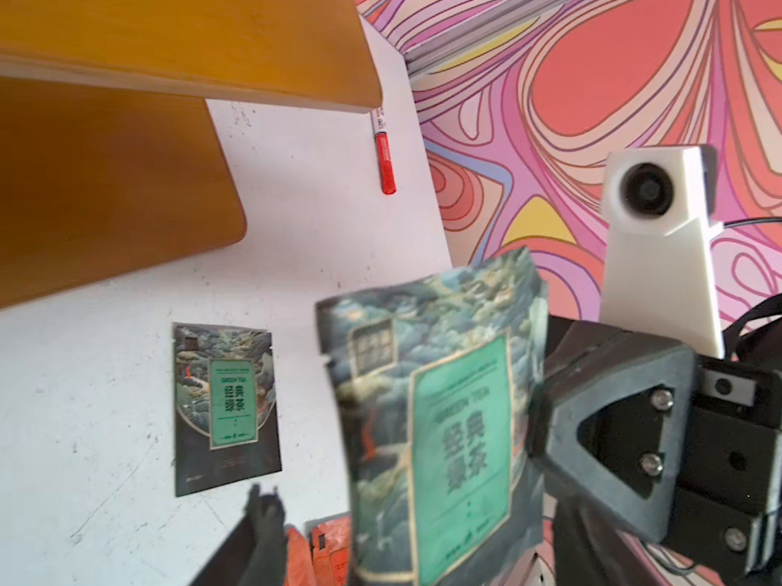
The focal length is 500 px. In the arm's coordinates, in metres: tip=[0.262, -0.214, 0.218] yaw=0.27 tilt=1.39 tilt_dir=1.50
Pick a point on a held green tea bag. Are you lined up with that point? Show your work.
Held green tea bag: pixel (444, 443)
Where the gripper would land if it went straight down: (390, 528)
Gap right in the picture ≈ 0.005 m
Gap up in the picture ≈ 0.015 m
Picture right, in the arm's axes = (cos(yaw), sin(yaw)) = (cos(0.27), sin(0.27)) = (0.964, 0.267)
Picture up, in the arm's axes = (-sin(yaw), cos(yaw)) = (-0.267, 0.964)
Move = gap right × picture right + gap up × picture up = 0.005 × (0.964, 0.267) + 0.015 × (-0.267, 0.964) = (0.001, 0.016) m
Goal = tip + move = (0.262, -0.214) + (0.001, 0.016) = (0.263, -0.198) m
Distance to move = √(0.001² + 0.016²) = 0.016 m
Lined up (within 0.02 m)? 0.016 < 0.02, so yes
